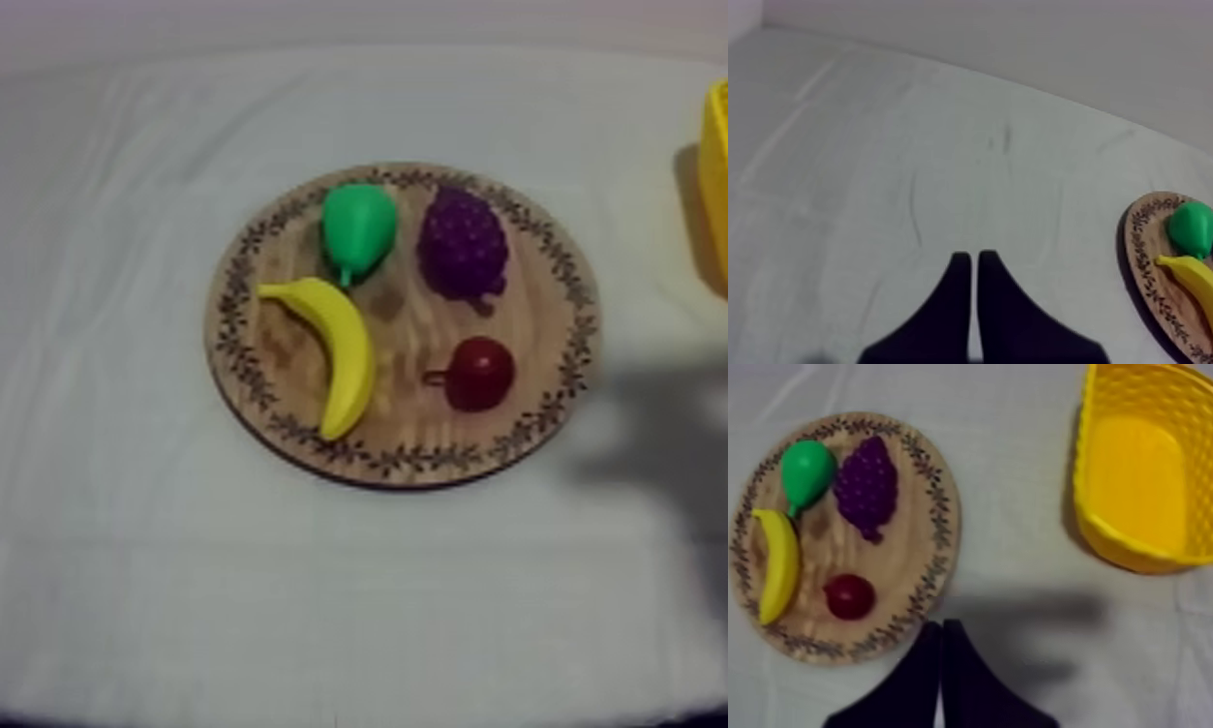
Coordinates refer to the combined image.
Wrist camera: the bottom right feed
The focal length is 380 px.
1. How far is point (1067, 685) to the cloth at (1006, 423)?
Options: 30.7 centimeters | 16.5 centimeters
30.7 centimeters
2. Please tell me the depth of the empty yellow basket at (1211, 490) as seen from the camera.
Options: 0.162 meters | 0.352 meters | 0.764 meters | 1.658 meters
0.352 meters
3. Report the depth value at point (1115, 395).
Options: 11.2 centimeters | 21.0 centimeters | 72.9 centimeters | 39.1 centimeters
39.1 centimeters
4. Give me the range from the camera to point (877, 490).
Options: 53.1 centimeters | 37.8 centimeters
37.8 centimeters
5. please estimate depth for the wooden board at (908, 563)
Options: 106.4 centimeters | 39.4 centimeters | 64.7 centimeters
39.4 centimeters
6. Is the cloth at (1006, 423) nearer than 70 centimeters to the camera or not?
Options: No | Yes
Yes
